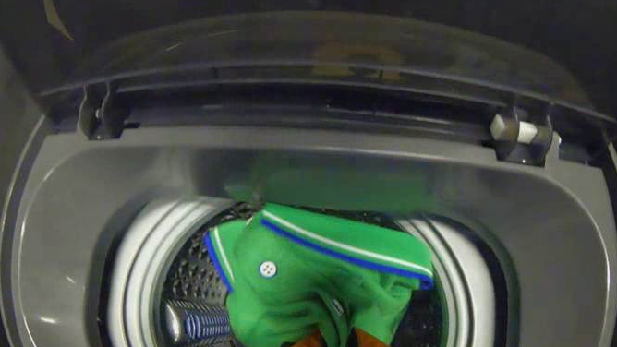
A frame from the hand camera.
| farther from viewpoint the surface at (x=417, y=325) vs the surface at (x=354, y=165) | surface at (x=417, y=325) |
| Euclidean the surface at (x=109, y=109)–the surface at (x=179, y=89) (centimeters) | 4.5 |
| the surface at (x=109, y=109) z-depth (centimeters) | 14.2 |
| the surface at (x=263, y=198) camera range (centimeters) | 17.6 |
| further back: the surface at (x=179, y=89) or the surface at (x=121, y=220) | surface at (x=121, y=220) |
